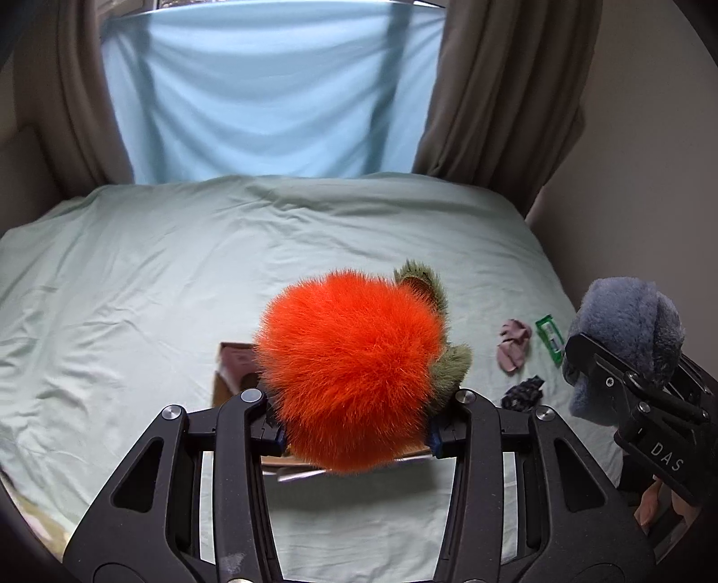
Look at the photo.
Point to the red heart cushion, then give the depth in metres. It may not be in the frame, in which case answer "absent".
absent

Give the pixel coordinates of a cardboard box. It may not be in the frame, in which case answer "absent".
(234, 372)

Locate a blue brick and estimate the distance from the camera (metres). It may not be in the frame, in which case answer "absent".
absent

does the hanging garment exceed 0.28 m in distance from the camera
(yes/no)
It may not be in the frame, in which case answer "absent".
absent

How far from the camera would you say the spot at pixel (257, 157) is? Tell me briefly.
Estimated at 0.945 m.

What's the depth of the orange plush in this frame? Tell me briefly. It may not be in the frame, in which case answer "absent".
0.072 m.

